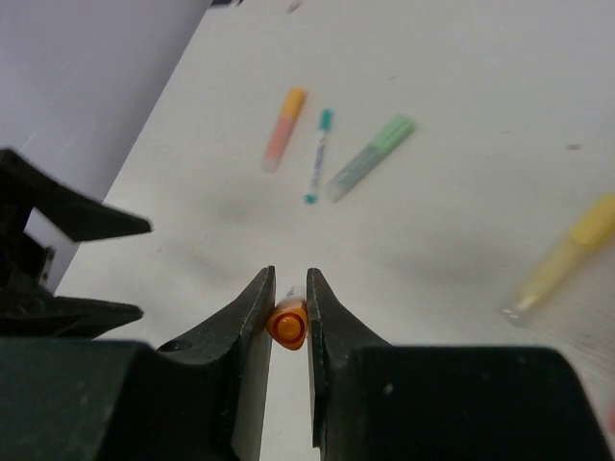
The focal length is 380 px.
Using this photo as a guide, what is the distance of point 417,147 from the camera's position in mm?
387

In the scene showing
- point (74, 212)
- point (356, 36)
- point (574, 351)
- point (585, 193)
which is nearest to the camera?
point (574, 351)

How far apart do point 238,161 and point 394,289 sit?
304 mm

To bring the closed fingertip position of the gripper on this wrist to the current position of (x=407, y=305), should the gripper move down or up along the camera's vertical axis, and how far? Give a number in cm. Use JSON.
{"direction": "down", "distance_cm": 4.6}

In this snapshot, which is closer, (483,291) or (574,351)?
(574,351)

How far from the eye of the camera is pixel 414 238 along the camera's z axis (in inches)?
14.01

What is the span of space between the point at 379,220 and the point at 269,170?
178 mm

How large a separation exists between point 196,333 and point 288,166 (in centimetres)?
41.2

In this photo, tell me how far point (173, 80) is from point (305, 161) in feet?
1.426

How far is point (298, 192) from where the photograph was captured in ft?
1.499

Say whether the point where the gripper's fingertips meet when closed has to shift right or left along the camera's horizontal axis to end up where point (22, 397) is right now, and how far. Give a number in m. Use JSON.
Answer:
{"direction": "left", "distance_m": 0.018}

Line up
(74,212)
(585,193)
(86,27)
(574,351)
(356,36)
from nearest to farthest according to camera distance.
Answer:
(574,351) → (585,193) → (74,212) → (356,36) → (86,27)

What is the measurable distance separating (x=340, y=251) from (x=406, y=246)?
72 millimetres

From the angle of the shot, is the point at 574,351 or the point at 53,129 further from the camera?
the point at 53,129

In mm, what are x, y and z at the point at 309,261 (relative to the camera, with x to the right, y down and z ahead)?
(2, 28, 415)

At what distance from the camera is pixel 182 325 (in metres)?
0.494

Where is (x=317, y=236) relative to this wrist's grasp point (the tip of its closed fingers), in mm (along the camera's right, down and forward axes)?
(17, -16, 270)

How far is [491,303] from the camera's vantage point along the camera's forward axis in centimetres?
30.2

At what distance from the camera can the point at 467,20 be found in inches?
15.89

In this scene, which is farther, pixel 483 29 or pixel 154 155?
pixel 154 155

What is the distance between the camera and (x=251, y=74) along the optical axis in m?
0.595

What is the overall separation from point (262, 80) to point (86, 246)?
0.461 m

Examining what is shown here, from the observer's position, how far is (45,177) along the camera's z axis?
0.302 metres

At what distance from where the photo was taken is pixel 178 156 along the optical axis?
635mm

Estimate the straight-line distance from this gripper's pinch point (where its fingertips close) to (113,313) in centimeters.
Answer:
20.0

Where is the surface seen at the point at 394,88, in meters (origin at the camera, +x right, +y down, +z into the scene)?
(0.099, -0.168, 0.427)

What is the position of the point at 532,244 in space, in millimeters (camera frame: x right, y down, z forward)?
(180, 7, 299)
